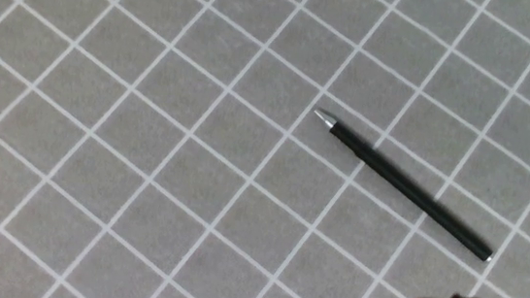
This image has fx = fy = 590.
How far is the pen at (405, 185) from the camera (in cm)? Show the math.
Physical size: about 15.8 cm
Endpoints: (315, 109), (491, 257)
Size in the image = sqrt((491 - 315)^2 + (257 - 109)^2) = 230 px
Depth = focal length * physical size / size in the image = 590 * 15.8 / 230 = 40.5 cm
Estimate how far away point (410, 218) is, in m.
0.416
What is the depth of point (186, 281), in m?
0.392
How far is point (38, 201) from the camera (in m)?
0.399
